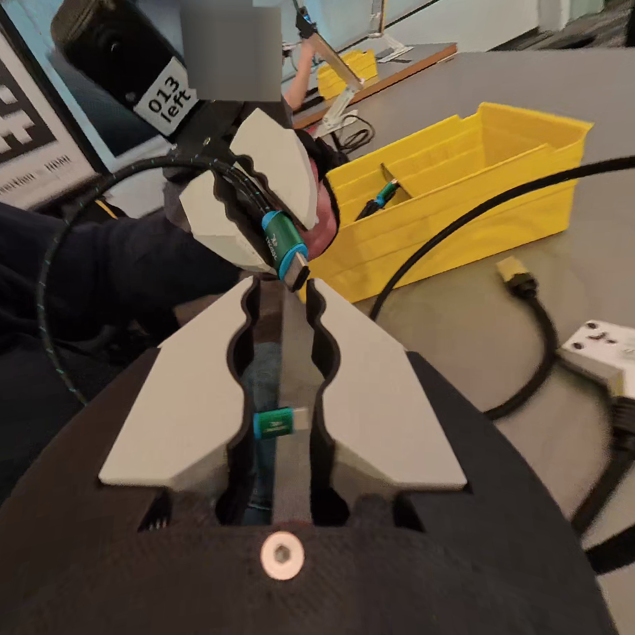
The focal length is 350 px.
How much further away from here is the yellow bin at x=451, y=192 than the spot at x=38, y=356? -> about 0.059 m
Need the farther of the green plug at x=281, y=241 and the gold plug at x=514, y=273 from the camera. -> the gold plug
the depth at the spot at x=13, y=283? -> about 0.316 m
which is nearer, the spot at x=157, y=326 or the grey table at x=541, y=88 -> the spot at x=157, y=326
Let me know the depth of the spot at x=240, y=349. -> about 0.099 m
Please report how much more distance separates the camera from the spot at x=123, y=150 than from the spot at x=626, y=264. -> about 3.067 m
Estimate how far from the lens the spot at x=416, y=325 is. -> about 0.364 m
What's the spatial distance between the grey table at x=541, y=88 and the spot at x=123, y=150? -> about 3.803 m
